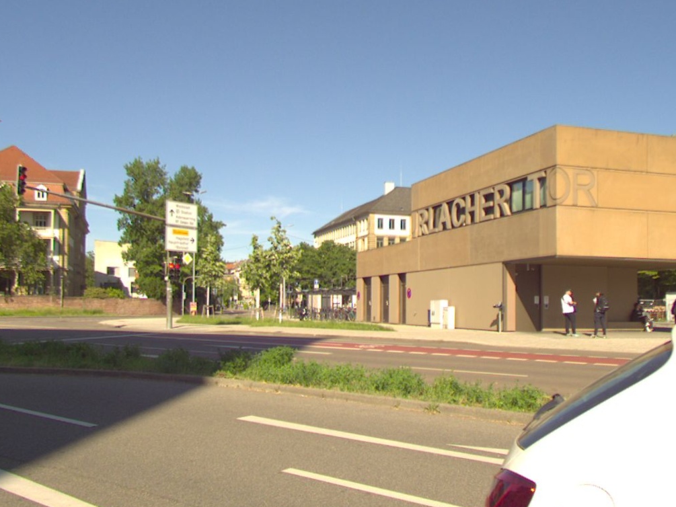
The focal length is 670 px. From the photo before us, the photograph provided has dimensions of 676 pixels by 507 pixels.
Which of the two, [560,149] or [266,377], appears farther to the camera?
[560,149]

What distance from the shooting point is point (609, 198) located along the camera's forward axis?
25.1m

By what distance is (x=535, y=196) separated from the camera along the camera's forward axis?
25.7 meters

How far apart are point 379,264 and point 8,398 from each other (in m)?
32.5

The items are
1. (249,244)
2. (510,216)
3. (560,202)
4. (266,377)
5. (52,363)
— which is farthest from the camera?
(249,244)

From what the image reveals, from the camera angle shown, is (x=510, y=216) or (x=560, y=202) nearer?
(x=560, y=202)

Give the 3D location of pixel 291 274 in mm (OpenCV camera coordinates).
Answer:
(-2482, 1098, 35888)

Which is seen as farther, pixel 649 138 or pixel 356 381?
pixel 649 138

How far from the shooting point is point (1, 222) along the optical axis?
78194mm

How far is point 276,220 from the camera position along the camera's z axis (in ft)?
119

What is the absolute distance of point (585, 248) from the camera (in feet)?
80.9

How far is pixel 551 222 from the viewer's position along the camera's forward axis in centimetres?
2459

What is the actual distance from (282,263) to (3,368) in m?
23.4

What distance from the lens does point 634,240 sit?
25.4 m

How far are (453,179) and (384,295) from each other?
437 inches

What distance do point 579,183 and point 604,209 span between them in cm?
136

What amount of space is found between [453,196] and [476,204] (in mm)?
2326

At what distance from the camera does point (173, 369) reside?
1145 centimetres

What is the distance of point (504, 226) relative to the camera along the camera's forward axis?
27.6 m

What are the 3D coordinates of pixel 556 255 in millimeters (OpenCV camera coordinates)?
(7900, 81, 24414)

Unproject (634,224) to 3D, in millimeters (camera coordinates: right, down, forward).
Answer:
(11144, -1043, 25448)

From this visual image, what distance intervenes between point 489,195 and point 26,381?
72.7ft

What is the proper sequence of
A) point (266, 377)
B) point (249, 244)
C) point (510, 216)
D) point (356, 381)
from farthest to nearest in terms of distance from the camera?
1. point (249, 244)
2. point (510, 216)
3. point (266, 377)
4. point (356, 381)
